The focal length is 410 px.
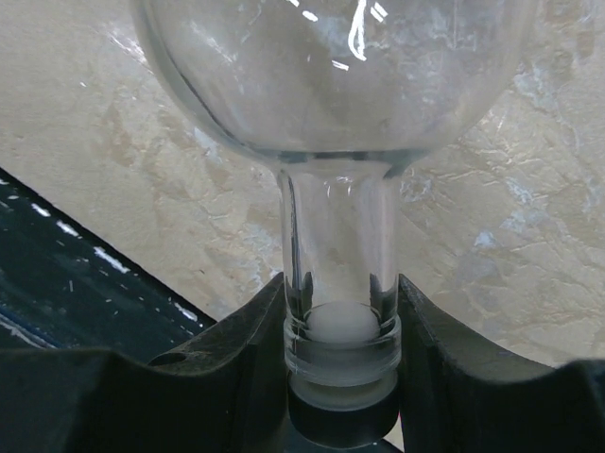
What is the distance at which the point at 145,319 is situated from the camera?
215mm

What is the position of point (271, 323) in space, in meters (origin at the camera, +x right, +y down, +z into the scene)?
(-0.007, 0.023, 0.100)

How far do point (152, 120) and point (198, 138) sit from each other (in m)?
0.020

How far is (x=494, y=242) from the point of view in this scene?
0.608 ft

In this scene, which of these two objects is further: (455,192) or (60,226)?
(60,226)

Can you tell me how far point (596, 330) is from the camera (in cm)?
19.7

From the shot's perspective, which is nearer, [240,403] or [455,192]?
[240,403]

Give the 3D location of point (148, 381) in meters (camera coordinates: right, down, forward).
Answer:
(-0.016, 0.016, 0.044)

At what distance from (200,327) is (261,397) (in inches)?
5.50

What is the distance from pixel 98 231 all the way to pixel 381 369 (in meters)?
0.156

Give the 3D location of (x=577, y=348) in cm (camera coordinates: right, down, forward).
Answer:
(14.6, 6.5, 20.2)

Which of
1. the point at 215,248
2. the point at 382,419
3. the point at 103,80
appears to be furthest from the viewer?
the point at 215,248

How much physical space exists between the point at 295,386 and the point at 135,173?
12.8cm

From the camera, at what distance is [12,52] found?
178 millimetres

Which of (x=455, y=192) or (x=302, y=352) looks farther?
(x=455, y=192)

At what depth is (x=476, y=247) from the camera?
0.187 m

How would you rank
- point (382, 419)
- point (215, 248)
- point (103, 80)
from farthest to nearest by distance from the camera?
1. point (215, 248)
2. point (103, 80)
3. point (382, 419)

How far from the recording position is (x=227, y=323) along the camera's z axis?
0.099m

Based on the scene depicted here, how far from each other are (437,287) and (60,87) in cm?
18.9

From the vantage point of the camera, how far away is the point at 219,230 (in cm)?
19.7

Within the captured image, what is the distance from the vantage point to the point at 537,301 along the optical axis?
0.194 metres

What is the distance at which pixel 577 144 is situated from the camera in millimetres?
166

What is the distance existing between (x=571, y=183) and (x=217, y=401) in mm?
178
